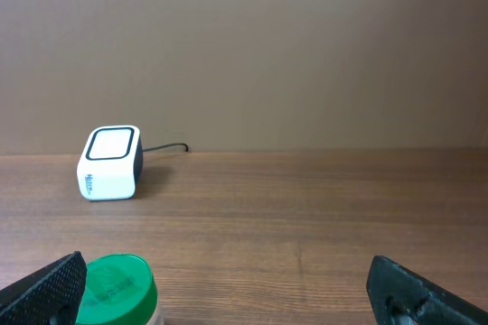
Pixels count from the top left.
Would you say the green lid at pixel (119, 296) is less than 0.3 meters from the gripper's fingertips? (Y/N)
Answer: Y
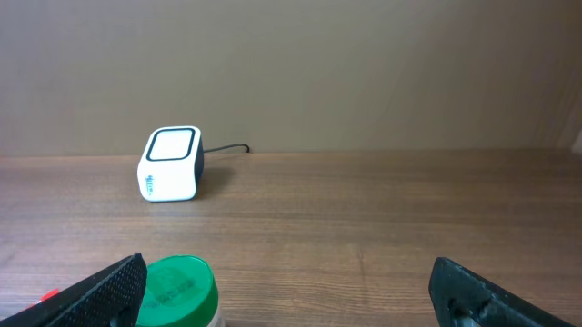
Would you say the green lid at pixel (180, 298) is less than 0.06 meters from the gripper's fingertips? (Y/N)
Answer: N
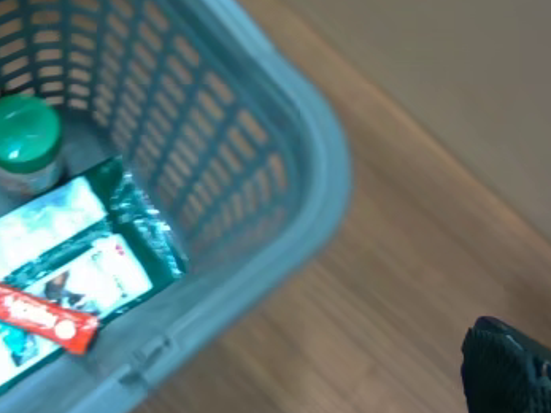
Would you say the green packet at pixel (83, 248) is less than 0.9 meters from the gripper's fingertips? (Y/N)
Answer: Y
